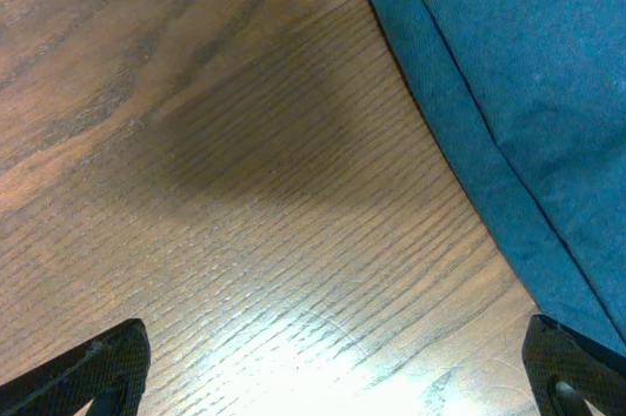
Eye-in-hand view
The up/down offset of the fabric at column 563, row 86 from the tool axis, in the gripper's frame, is 5 cm up.
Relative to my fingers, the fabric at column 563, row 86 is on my right.
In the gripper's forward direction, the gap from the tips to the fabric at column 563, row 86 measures 12 cm.
